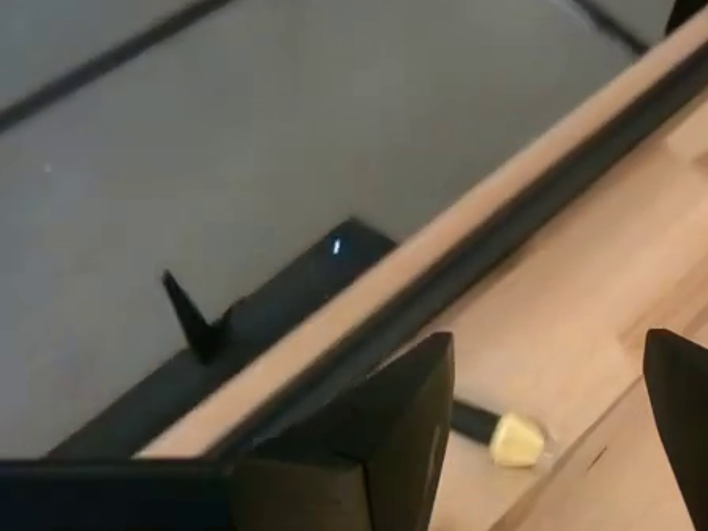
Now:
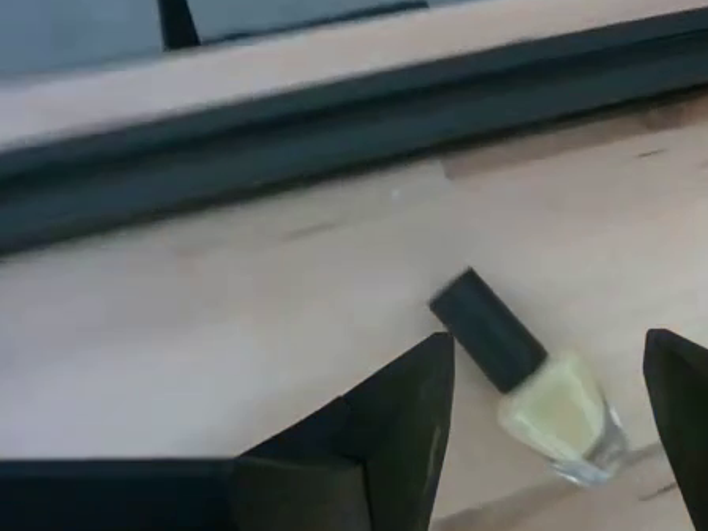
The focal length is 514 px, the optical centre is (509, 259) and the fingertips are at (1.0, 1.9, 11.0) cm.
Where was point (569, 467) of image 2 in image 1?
[535, 469]
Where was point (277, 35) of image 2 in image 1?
[304, 321]
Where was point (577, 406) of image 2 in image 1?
[524, 435]
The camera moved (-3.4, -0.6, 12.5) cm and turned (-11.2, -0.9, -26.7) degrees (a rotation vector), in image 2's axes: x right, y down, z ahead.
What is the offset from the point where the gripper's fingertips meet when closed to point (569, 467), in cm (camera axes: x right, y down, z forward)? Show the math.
In image 1: (535, 469)
Lens distortion: small
Corrected for the turn = (535, 469) rotated by (11.2, 0.9, 26.7) degrees = (472, 354)
Parallax in y = 354 - 467 = -113 px
Pixels from centre = 354 - 259 = 95 px
Depth = (focal length · move down - pixels from centre · move ahead) / parallax = (514 · (-0.6) - 95 · 12.5) / (-113) = (-308.4 - 1187.5) / (-113) = -1495.9 / (-113) = 13.2 cm
Right of the camera = (x - centre x) · depth / focal length = (569 - 509) · 13.2 / 514 = 1.5 cm
Down from the camera = (y - centre y) · depth / focal length = (467 - 259) · 13.2 / 514 = 5.3 cm
From the fingertips = (right, down, depth) - fingertips = (1.5, 5.3, 13.2) - (1.0, 1.9, 11.0) = (0.5, 3.4, 2.2) cm
Is that point where the fingertips would close? no
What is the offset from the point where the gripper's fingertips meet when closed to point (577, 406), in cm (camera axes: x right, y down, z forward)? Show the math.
In image 1: (524, 435)
Lens distortion: small
Corrected for the turn = (524, 435) rotated by (11.2, 0.9, 26.7) degrees = (476, 322)
Parallax in x = 476 - 577 = -101 px
Pixels from centre = 476 - 509 = -33 px
Depth = (focal length · move right - pixels from centre · move ahead) / parallax = (514 · (-3.4) - (-33) · 12.5) / (-101) = (-1747.6 - (-412.5)) / (-101) = -1335.1 / (-101) = 13.2 cm
Right of the camera = (x - centre x) · depth / focal length = (577 - 509) · 13.2 / 514 = 1.7 cm
Down from the camera = (y - centre y) · depth / focal length = (406 - 259) · 13.2 / 514 = 3.8 cm
From the fingertips = (right, down, depth) - fingertips = (1.7, 3.8, 13.2) - (1.0, 1.9, 11.0) = (0.7, 1.9, 2.2) cm
Is that point where the fingertips would close? no
